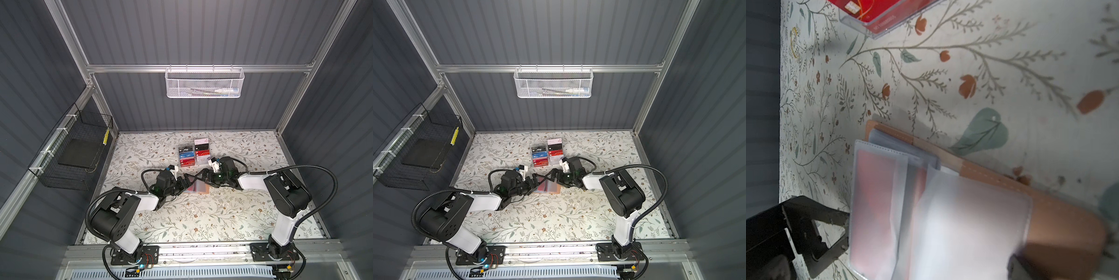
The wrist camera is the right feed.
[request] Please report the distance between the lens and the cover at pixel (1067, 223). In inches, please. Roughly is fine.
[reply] 4 inches.
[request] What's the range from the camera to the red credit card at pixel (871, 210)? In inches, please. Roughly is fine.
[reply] 6 inches.
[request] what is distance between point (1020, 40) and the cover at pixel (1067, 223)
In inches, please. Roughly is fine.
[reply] 3 inches.
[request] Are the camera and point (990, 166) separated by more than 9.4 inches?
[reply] No.
